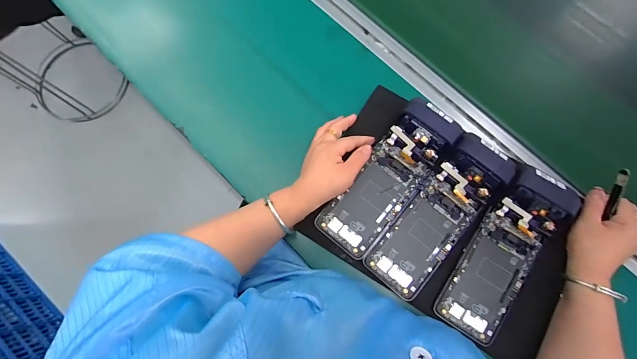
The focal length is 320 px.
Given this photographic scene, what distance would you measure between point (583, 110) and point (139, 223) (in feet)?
4.25

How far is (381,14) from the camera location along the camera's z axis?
0.60 m

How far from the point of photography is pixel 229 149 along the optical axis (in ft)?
1.58

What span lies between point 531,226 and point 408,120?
20.7 centimetres

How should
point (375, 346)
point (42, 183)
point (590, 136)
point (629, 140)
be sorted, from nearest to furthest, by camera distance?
point (375, 346)
point (629, 140)
point (590, 136)
point (42, 183)

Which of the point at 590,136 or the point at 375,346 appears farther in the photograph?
the point at 590,136

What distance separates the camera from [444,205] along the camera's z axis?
0.43m

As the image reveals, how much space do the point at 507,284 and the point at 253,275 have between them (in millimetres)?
327

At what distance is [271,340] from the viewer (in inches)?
8.57

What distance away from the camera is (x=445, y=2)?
560mm

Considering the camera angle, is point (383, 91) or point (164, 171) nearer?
point (383, 91)

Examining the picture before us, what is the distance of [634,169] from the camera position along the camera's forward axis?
625mm

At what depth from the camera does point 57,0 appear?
53.0 cm

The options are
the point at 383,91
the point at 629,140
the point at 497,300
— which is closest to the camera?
the point at 497,300

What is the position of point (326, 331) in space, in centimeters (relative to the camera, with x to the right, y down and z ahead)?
(0.7, 12.0, 25.6)

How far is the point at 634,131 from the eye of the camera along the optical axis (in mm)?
558

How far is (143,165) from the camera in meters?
1.15

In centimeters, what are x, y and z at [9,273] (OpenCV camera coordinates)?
(-101.6, 30.7, 106.0)

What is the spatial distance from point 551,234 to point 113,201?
1.24 meters

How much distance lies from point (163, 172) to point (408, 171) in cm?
99.8

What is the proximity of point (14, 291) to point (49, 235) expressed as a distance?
2.189 ft

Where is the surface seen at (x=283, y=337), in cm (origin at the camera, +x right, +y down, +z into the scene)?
(-2.5, 11.1, 22.7)

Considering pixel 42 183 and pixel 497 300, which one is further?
pixel 42 183
